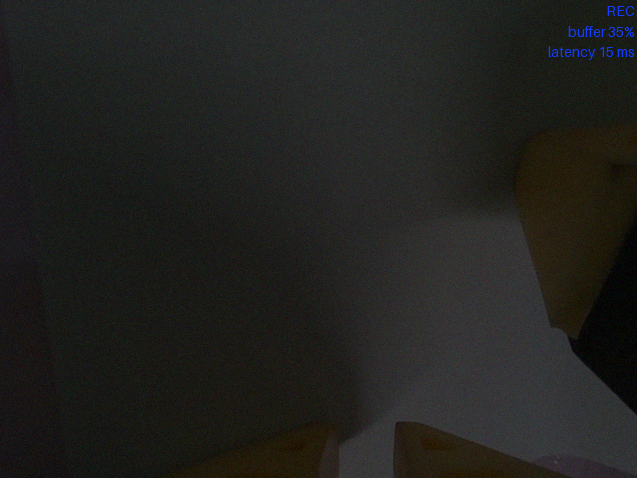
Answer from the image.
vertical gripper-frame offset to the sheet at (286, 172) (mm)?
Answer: up by 56
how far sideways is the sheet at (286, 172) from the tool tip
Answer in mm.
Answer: left by 12
